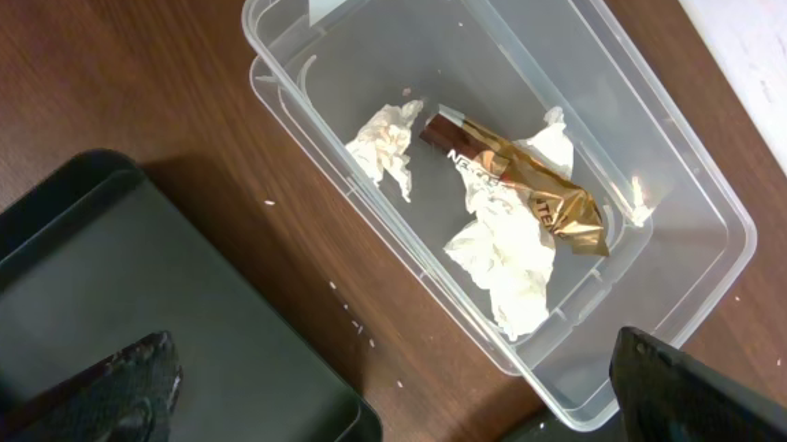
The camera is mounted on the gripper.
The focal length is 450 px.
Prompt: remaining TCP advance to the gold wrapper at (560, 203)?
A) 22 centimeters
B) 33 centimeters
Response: A

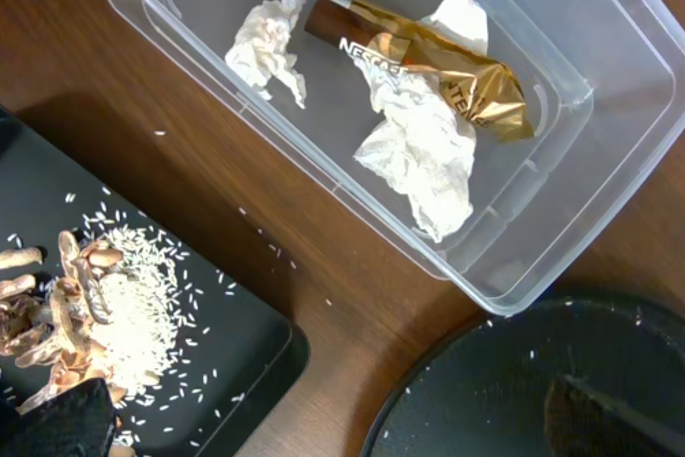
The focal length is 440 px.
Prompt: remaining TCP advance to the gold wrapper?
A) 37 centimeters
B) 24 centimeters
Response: B

